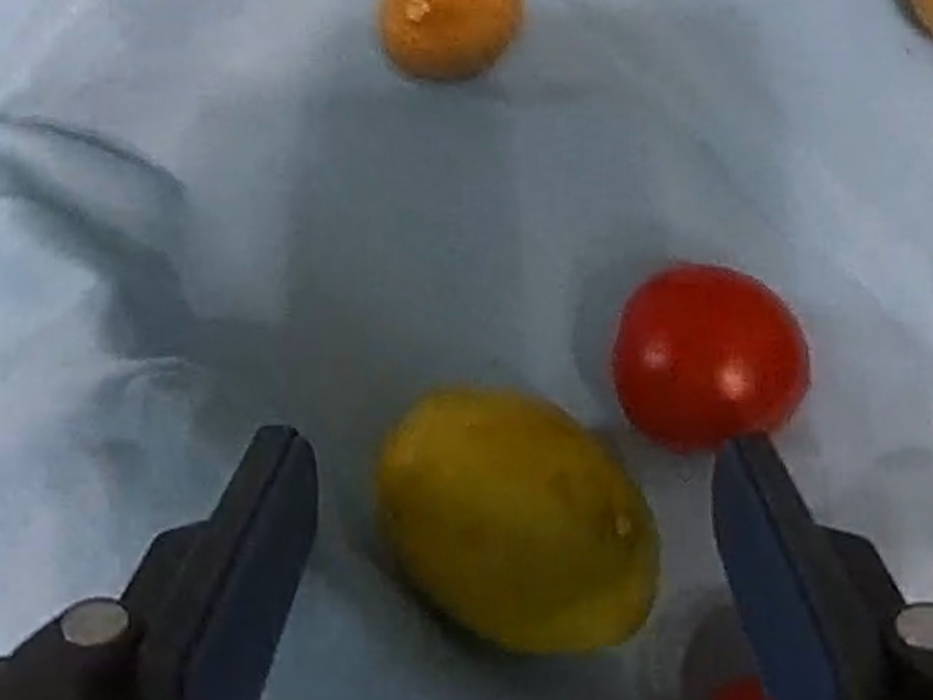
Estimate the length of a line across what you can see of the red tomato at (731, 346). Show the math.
Physical size ≈ 2.9 cm
Edge pixels: (612, 381), (800, 327)
Apparent size = √((800 − 612)² + (381 − 327)²) = 196 px
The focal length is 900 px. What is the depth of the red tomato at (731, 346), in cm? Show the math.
Distance = focal length × physical size ÷ apparent size = 900 × 2.9 ÷ 196 = 13.3 cm
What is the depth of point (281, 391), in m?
0.155
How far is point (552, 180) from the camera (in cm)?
16.1
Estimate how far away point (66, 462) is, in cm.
13.1
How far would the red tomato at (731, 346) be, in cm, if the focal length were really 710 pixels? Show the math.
Distance = focal length × physical size ÷ apparent size = 710 × 2.9 ÷ 196 = 10.5 cm
